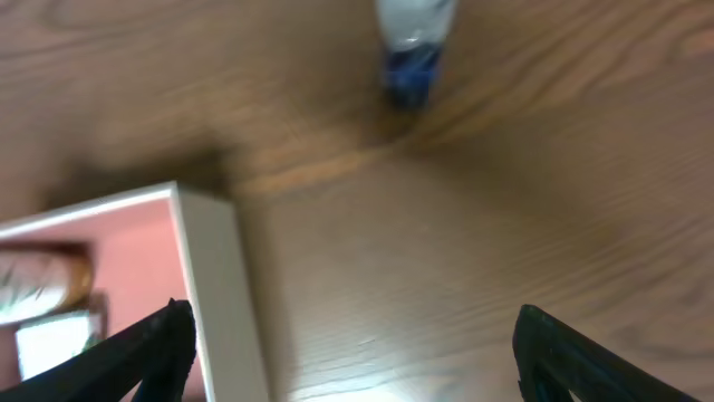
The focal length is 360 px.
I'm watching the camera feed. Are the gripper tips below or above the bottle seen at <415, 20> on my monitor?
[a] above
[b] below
[b]
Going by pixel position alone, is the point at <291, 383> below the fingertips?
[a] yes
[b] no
[a]
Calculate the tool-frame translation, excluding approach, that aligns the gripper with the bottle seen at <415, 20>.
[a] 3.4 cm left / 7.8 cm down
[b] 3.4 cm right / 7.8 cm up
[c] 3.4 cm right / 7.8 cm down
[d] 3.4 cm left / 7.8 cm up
[b]
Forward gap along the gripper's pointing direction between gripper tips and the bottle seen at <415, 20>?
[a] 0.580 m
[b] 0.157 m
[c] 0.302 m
[b]
